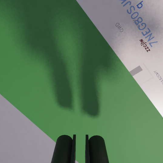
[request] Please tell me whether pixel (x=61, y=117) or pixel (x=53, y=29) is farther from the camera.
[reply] pixel (x=61, y=117)
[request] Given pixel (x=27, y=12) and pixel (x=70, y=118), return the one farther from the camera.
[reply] pixel (x=70, y=118)
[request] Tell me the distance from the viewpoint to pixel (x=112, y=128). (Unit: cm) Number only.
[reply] 12
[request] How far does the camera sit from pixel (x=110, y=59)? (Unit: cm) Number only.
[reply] 10
